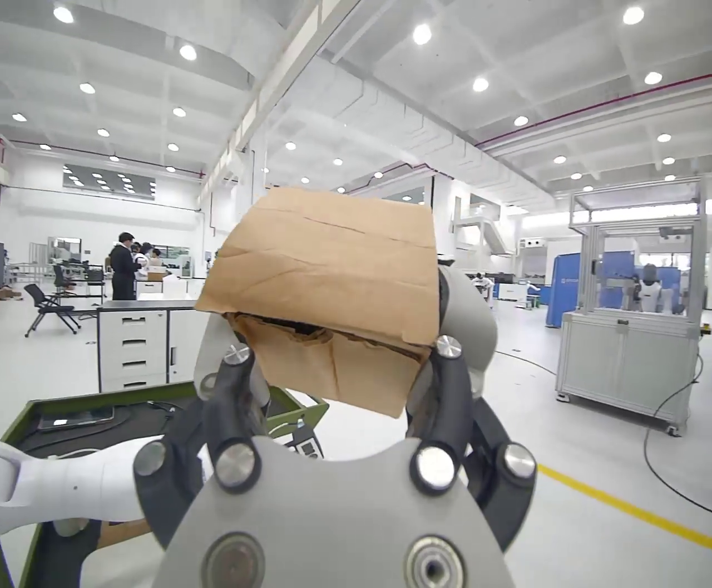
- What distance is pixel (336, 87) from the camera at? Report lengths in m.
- 3.730 metres from the camera.
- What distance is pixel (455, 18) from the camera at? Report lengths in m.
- 2.771 metres from the camera.
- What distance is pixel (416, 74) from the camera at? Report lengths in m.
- 3.676 metres from the camera.
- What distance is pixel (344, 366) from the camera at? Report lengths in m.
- 0.098 metres from the camera.
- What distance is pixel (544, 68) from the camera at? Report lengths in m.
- 3.213 metres from the camera.
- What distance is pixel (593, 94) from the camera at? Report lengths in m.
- 3.494 metres from the camera.
